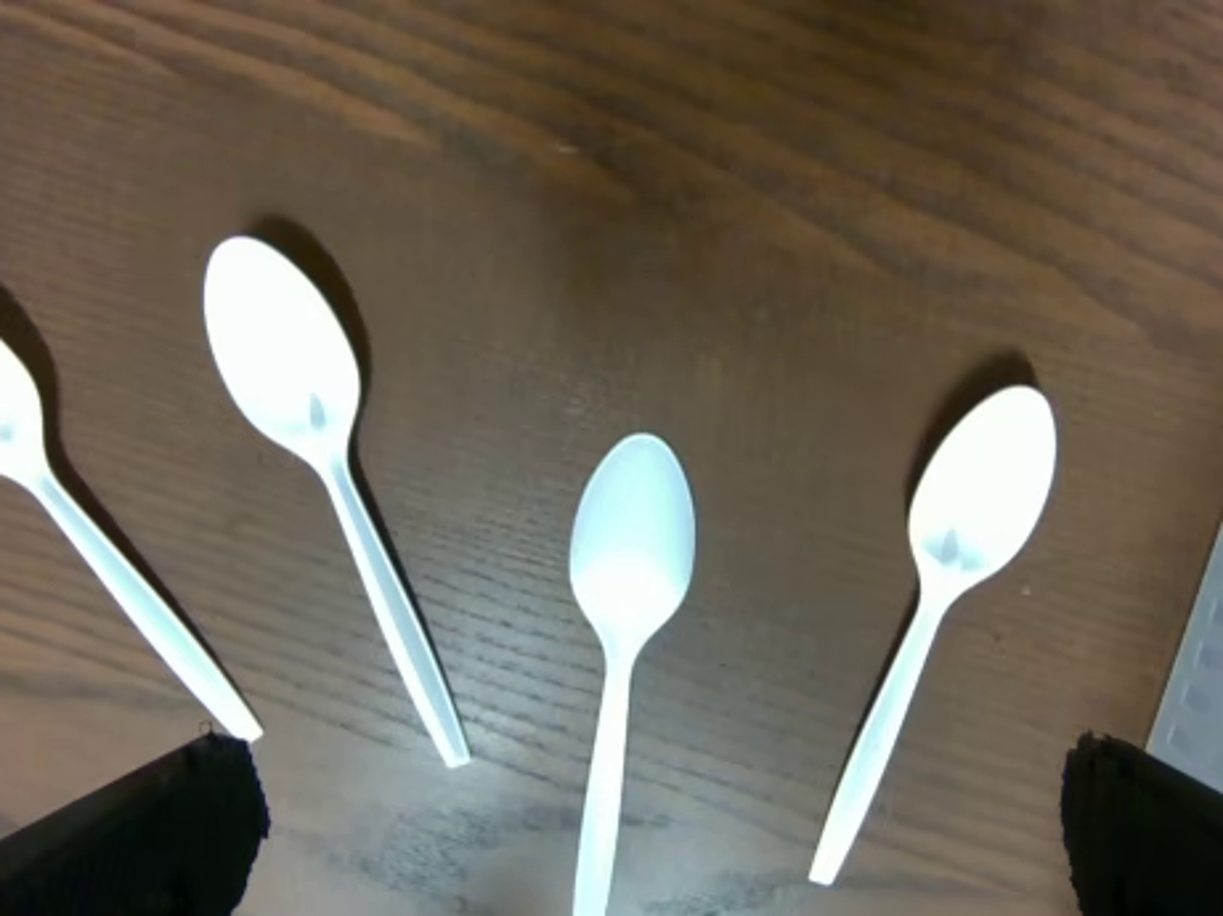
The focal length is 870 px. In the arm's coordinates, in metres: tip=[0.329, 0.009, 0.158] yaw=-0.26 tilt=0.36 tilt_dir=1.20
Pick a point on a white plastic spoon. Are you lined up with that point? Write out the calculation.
White plastic spoon: at (635, 527)
Spot straight below the gripper: (624, 539)
Gap right in the image ~ 0.003 m
Gap up in the image ~ 0.004 m
Image right, in the arm's axes = (cos(yaw), sin(yaw)) = (cos(-0.26), sin(-0.26)) = (0.966, -0.257)
Image up, in the arm's axes = (-sin(yaw), cos(yaw)) = (0.257, 0.966)
Move = gap right * image right + gap up * image up = 0.003 * (0.966, -0.257) + 0.004 * (0.257, 0.966) = (0.004, 0.003) m
Target = tip + move = (0.329, 0.009) + (0.004, 0.003) = (0.333, 0.012) m
Length of the move = sqrt(0.004**2 + 0.003**2) = 0.005 m
Lined up (within 0.02 m)? 0.005 < 0.02, so yes
